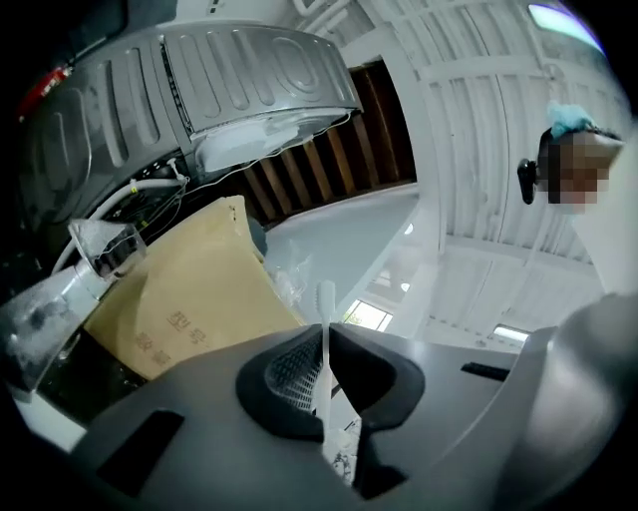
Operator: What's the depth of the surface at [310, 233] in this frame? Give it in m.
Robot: Somewhere near 1.546m.
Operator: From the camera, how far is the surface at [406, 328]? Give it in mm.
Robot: 1222mm.
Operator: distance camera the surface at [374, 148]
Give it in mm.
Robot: It's roughly 1330mm from the lens.
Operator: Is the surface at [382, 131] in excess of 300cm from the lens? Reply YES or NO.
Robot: NO.
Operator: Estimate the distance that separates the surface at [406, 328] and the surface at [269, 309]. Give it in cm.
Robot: Roughly 148.3cm in a straight line.
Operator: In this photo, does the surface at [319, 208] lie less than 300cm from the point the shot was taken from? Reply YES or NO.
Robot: YES.
